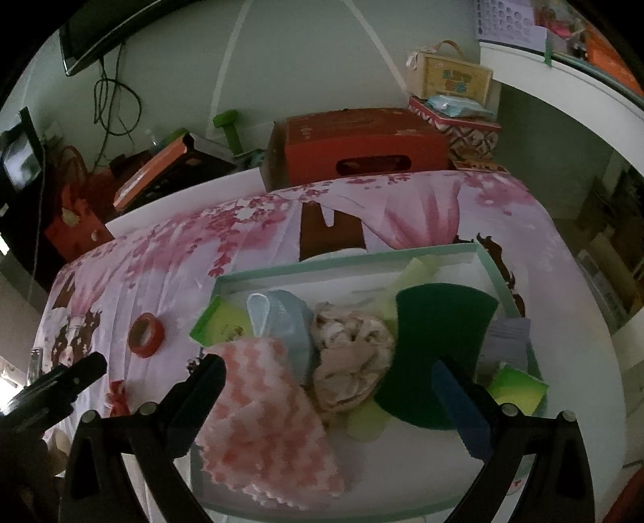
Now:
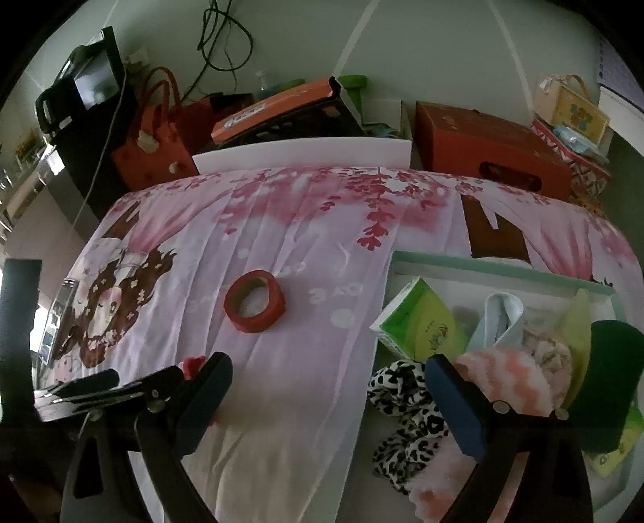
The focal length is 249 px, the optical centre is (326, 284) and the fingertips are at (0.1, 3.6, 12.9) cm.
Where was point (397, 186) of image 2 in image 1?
[246, 214]
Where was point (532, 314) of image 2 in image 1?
[362, 296]
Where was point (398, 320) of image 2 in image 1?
[198, 330]
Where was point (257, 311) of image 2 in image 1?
[145, 342]
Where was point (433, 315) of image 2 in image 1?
[227, 321]
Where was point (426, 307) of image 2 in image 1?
[219, 316]
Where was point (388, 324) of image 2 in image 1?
[193, 333]
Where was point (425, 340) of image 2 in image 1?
[221, 340]
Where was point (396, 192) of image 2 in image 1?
[244, 221]
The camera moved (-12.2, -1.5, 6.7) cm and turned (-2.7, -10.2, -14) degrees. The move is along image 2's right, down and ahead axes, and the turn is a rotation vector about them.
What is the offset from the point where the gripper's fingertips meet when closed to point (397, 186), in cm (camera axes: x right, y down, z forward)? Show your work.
In image 1: (246, 214)
Lens distortion: too large to triangulate
Depth ≈ 30.2 cm
Right of the camera ≈ 9.5 cm
Down from the camera ≈ -13.1 cm
From the fingertips = (right, down, depth) - fingertips = (9.5, -13.1, 30.2) - (0.1, 3.6, 12.9) = (9.4, -16.7, 17.3) cm
Would closing now pinch that exact spot? no
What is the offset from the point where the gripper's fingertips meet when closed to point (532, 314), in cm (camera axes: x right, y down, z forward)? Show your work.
In image 1: (362, 296)
Lens distortion: too large to triangulate
Depth ≈ 17.2 cm
Right of the camera ≈ 19.4 cm
Down from the camera ≈ 2.8 cm
From the fingertips = (right, down, depth) - fingertips = (19.4, 2.8, 17.2) - (0.1, 3.6, 12.9) = (19.3, -0.8, 4.3) cm
Would closing now pinch that exact spot? no
